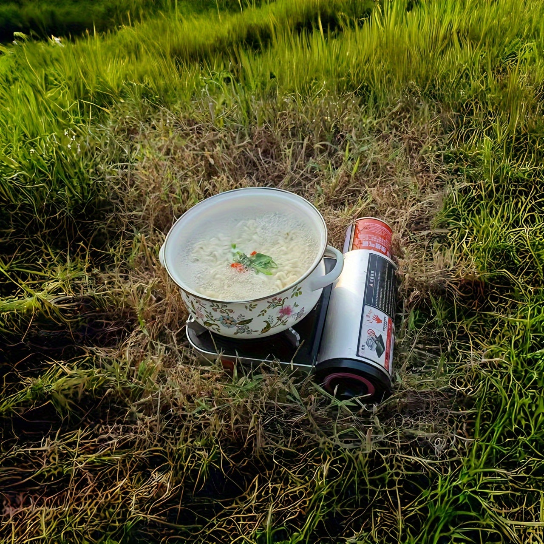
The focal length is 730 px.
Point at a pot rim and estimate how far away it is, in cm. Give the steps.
Position in the image: (273, 293)
Edges: (167, 272), (326, 228)
Size in pixels = sqrt((326 - 167)**2 + (272 - 228)**2) = 165 px
Actual size ~ 21.3 cm
Depth = focal length * actual size / size in pixels = 730 * 21.3 / 165 = 94.2 cm
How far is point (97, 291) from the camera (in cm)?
114.8
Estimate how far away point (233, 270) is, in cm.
100.2
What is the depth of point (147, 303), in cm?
112.5
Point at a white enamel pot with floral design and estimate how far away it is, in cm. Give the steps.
Position in the image: (260, 308)
Edges: (167, 236), (320, 291)
Size in pixels = sqrt((320 - 167)**2 + (291 - 236)**2) = 163 px
Actual size ~ 22.0 cm
Depth = focal length * actual size / size in pixels = 730 * 22.0 / 163 = 98.5 cm
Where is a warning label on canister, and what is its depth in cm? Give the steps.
Position in the image: (378, 313)
Edges: (376, 363), (381, 256)
Size in pixels = sqrt((381 - 376)**2 + (363 - 256)**2) = 107 px
Actual size ~ 15.3 cm
Depth = focal length * actual size / size in pixels = 730 * 15.3 / 107 = 104.4 cm
